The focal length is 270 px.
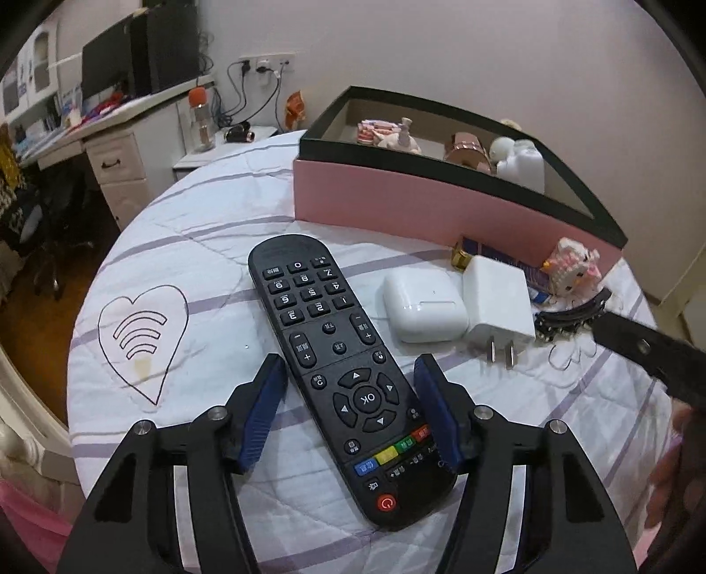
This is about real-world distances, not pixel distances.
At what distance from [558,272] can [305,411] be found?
0.185 m

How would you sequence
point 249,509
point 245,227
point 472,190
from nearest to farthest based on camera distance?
point 249,509
point 472,190
point 245,227

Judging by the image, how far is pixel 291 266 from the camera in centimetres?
13.3

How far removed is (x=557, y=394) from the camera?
112 millimetres

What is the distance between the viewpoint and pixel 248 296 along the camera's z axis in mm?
134

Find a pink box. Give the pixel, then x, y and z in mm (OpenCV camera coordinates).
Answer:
[397,208], at (32, -51, 163)

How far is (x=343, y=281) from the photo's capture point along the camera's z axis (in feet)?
0.439

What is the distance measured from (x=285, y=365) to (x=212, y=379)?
0.034 meters

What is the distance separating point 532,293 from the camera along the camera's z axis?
0.153 metres

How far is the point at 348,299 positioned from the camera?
12.7 cm

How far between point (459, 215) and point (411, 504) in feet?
0.520

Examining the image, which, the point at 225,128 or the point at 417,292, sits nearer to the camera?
the point at 417,292

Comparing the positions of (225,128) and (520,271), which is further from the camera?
(225,128)

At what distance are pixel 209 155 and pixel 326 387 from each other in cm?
101.7

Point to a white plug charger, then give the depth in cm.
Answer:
(499, 305), 12.7 cm

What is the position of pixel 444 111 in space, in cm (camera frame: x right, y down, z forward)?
(13.0, -23.5, 28.6)

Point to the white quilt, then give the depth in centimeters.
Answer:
(212, 247), 15.3 centimeters

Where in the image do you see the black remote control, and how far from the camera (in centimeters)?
(340,367), 10.5 centimeters

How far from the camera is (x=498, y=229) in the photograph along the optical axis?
0.159m

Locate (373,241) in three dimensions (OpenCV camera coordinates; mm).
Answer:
(18, -31, 170)

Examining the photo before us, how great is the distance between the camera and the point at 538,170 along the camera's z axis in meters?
0.206

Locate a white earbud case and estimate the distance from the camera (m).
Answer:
[424, 307], 0.123 m
